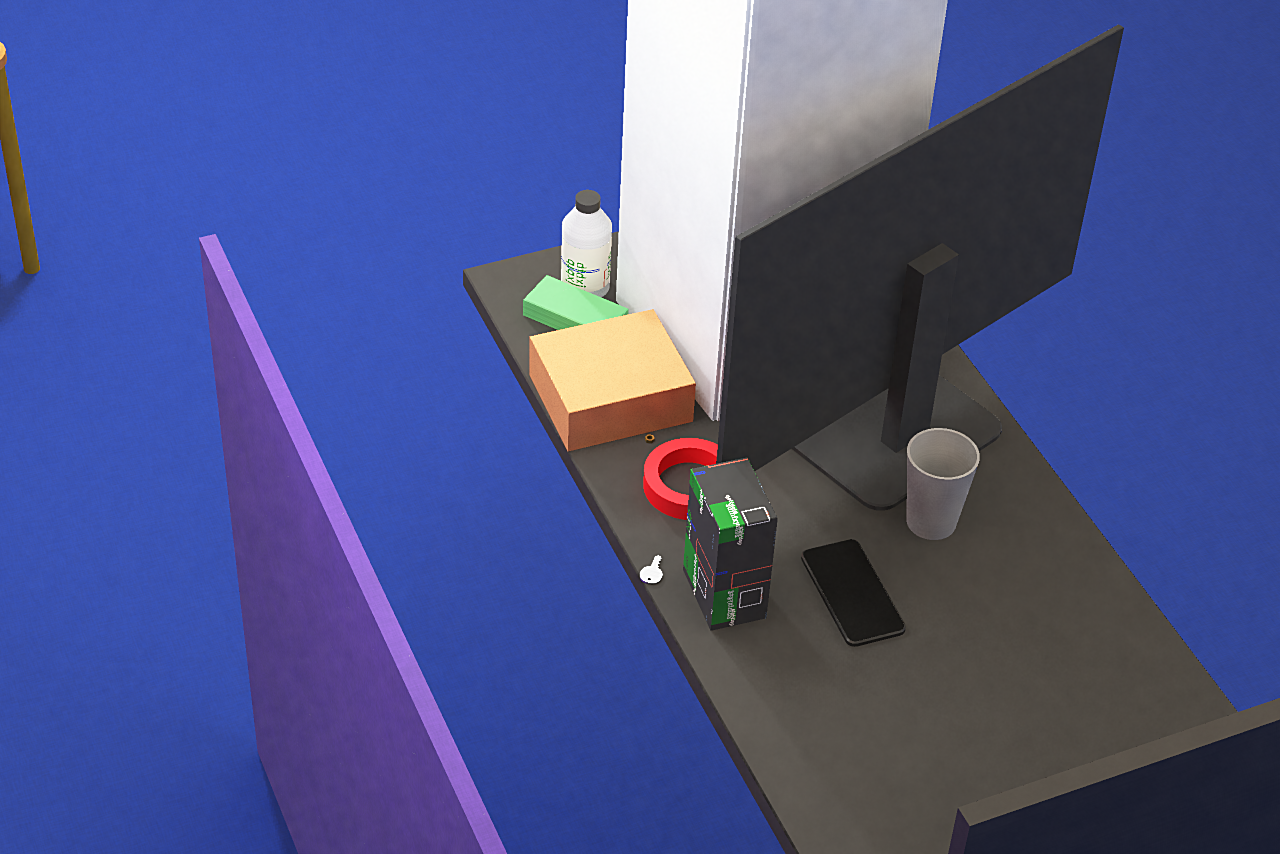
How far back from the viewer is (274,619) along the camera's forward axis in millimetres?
3047

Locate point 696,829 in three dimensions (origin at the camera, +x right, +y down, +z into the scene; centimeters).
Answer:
(8.0, 56.8, 344.4)

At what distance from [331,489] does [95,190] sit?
202.4cm

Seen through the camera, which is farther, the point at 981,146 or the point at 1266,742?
the point at 981,146

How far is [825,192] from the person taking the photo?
2447 mm

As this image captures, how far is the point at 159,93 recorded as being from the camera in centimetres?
462.1

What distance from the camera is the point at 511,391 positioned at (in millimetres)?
4072

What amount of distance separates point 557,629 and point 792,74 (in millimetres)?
1373

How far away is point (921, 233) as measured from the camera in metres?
2.62

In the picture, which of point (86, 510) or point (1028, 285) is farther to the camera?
point (86, 510)

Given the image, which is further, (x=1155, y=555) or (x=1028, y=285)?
(x=1155, y=555)

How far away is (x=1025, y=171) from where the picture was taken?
2.70 metres

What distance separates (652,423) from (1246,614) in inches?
53.49

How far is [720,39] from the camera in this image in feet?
8.27

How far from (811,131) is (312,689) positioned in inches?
35.56

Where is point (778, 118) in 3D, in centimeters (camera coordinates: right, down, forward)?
(14.6, -32.5, 257.1)

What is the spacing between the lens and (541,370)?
2.84m

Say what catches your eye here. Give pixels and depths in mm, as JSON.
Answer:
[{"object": "cup", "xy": [938, 480], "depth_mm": 2647}, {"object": "block", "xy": [567, 305], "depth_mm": 2947}]
